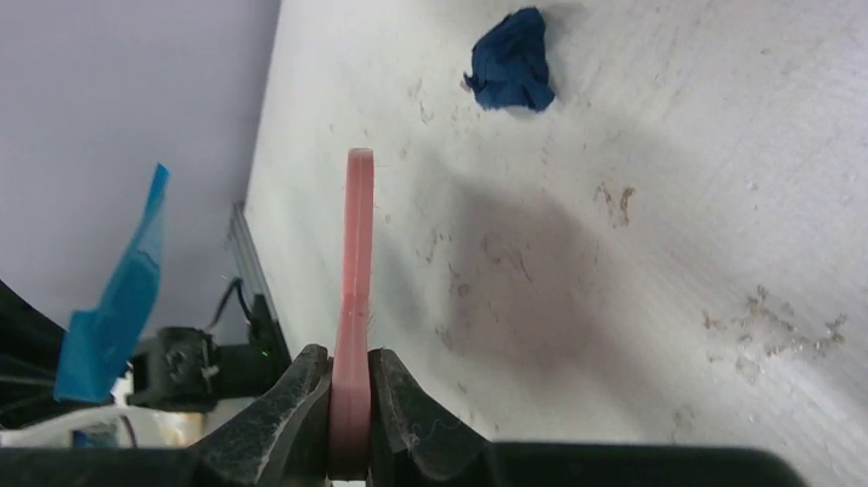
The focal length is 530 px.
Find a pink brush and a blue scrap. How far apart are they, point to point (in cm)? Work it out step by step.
Pink brush: pixel (350, 377), depth ≈ 11.8 cm
Blue scrap: pixel (508, 81), depth ≈ 23.9 cm
Difference in the image plane ≈ 13.4 cm
Depth difference = 23.9 - 11.8 = 12.1 cm
Straight-line distance = √(difference in the image plane² + depth difference²) = √(13.4² + 12.1²) = 18.1 cm
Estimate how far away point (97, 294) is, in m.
0.82
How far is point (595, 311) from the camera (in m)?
0.22
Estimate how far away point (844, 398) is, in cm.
14.2
